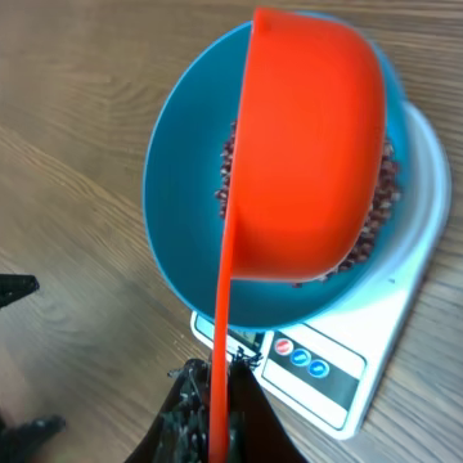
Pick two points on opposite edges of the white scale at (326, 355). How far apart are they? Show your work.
Real size ~ 18.3 cm
Edge pixels: (280, 399), (449, 178)
Apparent size = sqrt((449 - 280)**2 + (399 - 178)**2) = 278 px
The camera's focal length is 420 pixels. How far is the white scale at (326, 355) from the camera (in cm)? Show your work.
Distance = focal length * real size / apparent size = 420 * 18.3 / 278 = 27.6 cm
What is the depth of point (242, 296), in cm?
25.8
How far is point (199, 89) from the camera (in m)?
0.27
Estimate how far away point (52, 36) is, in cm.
59.3
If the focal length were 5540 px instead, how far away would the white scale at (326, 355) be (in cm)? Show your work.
Distance = focal length * real size / apparent size = 5540 * 18.3 / 278 = 364.7 cm
